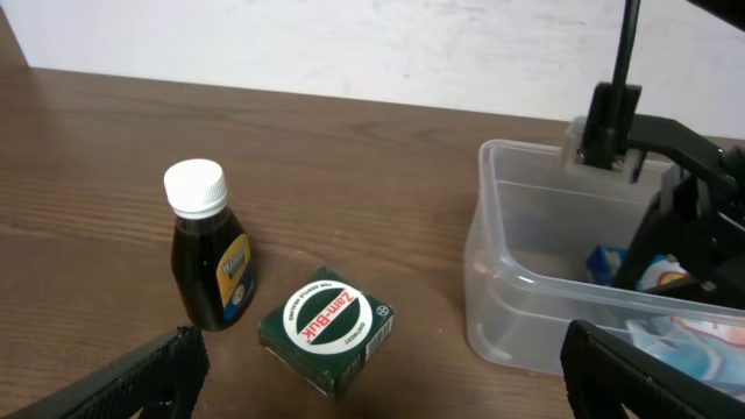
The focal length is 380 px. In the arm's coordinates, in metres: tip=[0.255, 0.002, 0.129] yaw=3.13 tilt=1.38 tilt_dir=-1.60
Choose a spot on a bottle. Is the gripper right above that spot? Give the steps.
Bottle: at (213, 263)
Spot straight below the gripper: below the image
Gap right in the image ≈ -0.084 m
Gap up in the image ≈ 0.100 m
Image right, in the arm's axes = (cos(yaw), sin(yaw)) = (cos(3.13), sin(3.13)) = (-1.000, 0.012)
Image up, in the arm's axes = (-sin(yaw), cos(yaw)) = (-0.012, -1.000)
Move = gap right * image right + gap up * image up = -0.084 * (-1.000, 0.012) + 0.100 * (-0.012, -1.000) = (0.083, -0.101) m
Goal = tip + move = (0.255, 0.002) + (0.083, -0.101) = (0.338, -0.099) m
Length of the move = sqrt(0.083^2 + (-0.101)^2) = 0.131 m
Lined up (within 0.02 m)? 0.131 >= 0.02, so no
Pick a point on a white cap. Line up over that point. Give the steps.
White cap: at (192, 178)
Spot straight below the gripper: below the image
Gap right in the image ≈ -0.093 m
Gap up in the image ≈ 0.115 m
Image right, in the arm's axes = (cos(yaw), sin(yaw)) = (cos(3.13), sin(3.13)) = (-1.000, 0.012)
Image up, in the arm's axes = (-sin(yaw), cos(yaw)) = (-0.012, -1.000)
Move = gap right * image right + gap up * image up = -0.093 * (-1.000, 0.012) + 0.115 * (-0.012, -1.000) = (0.092, -0.116) m
Goal = tip + move = (0.255, 0.002) + (0.092, -0.116) = (0.347, -0.114) m
Length of the move = sqrt(0.092^2 + (-0.116)^2) = 0.148 m
Lined up already (within 0.02 m)? 0.148 >= 0.02, so no
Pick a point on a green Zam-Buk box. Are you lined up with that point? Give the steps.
Green Zam-Buk box: at (324, 332)
Spot straight below the gripper: below the image
Gap right in the image ≈ -0.018 m
Gap up in the image ≈ 0.083 m
Image right, in the arm's axes = (cos(yaw), sin(yaw)) = (cos(3.13), sin(3.13)) = (-1.000, 0.012)
Image up, in the arm's axes = (-sin(yaw), cos(yaw)) = (-0.012, -1.000)
Move = gap right * image right + gap up * image up = -0.018 * (-1.000, 0.012) + 0.083 * (-0.012, -1.000) = (0.017, -0.083) m
Goal = tip + move = (0.255, 0.002) + (0.017, -0.083) = (0.272, -0.081) m
Length of the move = sqrt(0.017^2 + (-0.083)^2) = 0.085 m
Lined up (within 0.02 m)? 0.085 >= 0.02, so no
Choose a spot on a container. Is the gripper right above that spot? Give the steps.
Container: at (554, 211)
Spot straight below the gripper: below the image
Gap right in the image ≈ 0.162 m
Gap up in the image ≈ 0.197 m
Image right, in the arm's axes = (cos(yaw), sin(yaw)) = (cos(3.13), sin(3.13)) = (-1.000, 0.012)
Image up, in the arm's axes = (-sin(yaw), cos(yaw)) = (-0.012, -1.000)
Move = gap right * image right + gap up * image up = 0.162 * (-1.000, 0.012) + 0.197 * (-0.012, -1.000) = (-0.164, -0.195) m
Goal = tip + move = (0.255, 0.002) + (-0.164, -0.195) = (0.091, -0.193) m
Length of the move = sqrt((-0.164)^2 + (-0.195)^2) = 0.255 m
Lined up (within 0.02 m)? 0.255 >= 0.02, so no
